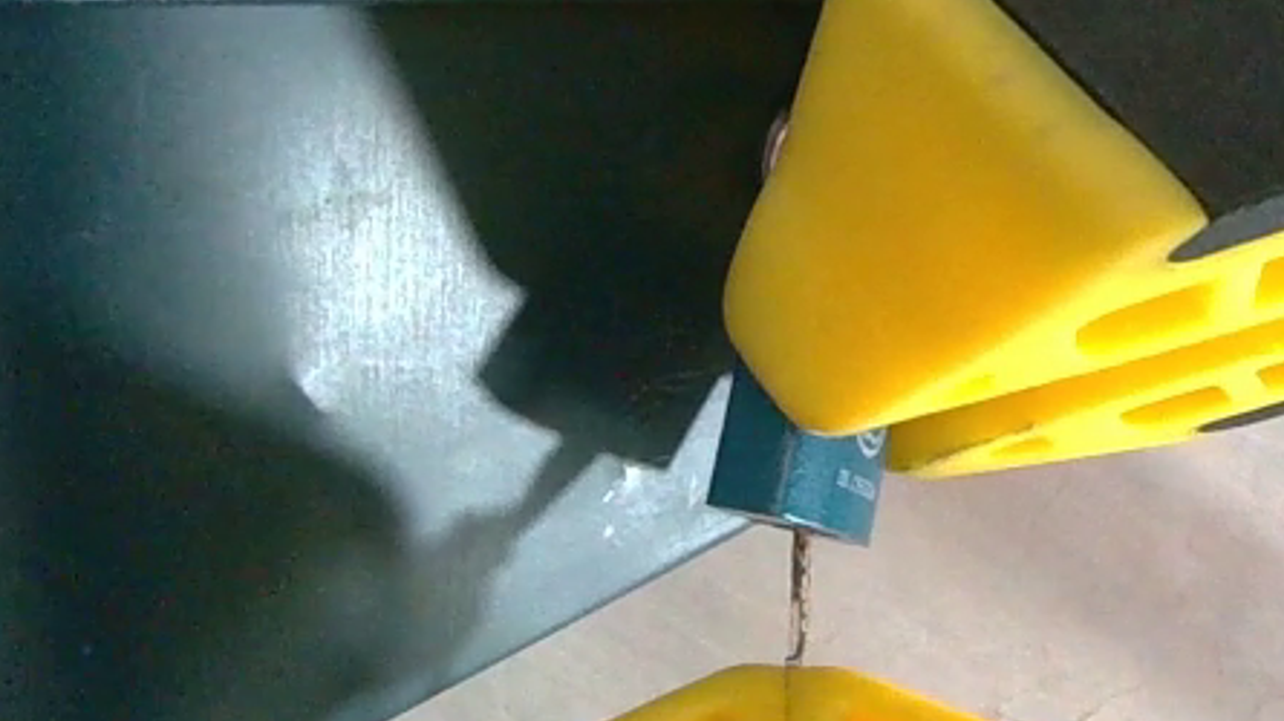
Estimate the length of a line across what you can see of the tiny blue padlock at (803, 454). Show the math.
Actual size ≈ 1.4 cm
Endpoints: (719, 434), (882, 474)
Size in the image = √((882 − 719)² + (474 − 434)²) = 168 px
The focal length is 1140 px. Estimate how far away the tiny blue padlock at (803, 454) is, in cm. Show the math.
Distance from the camera = focal length × actual size / size in the image = 1140 × 1.4 / 168 = 9.5 cm
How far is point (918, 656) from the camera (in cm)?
22.1
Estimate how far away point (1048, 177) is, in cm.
7.0
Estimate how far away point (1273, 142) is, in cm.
6.5
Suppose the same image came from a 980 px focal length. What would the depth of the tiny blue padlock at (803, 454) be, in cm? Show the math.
Distance from the camera = focal length × actual size / size in the image = 980 × 1.4 / 168 = 8.2 cm
